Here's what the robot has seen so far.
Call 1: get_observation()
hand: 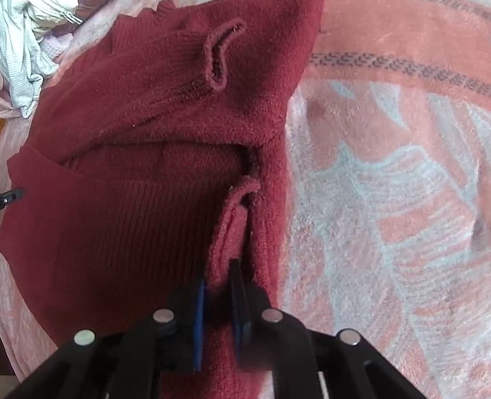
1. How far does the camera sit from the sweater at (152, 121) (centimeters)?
around 17.4 centimetres
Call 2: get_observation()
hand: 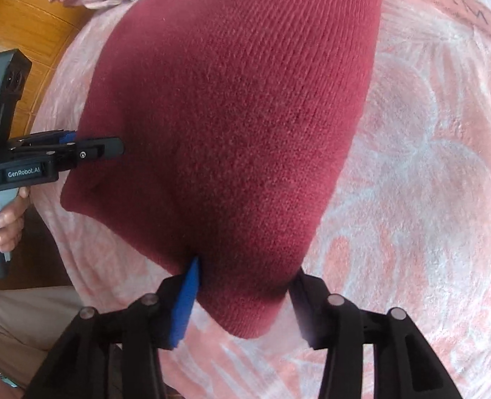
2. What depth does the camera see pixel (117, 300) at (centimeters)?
around 20.3 centimetres
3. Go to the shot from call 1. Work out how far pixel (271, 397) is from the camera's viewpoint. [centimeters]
around 11.9 centimetres
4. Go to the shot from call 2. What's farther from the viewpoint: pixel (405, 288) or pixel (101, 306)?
pixel (101, 306)
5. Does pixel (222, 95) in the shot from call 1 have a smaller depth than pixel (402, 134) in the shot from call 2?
no
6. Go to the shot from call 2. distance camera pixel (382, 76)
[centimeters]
around 12.6 centimetres
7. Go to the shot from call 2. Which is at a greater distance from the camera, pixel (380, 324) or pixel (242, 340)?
pixel (242, 340)
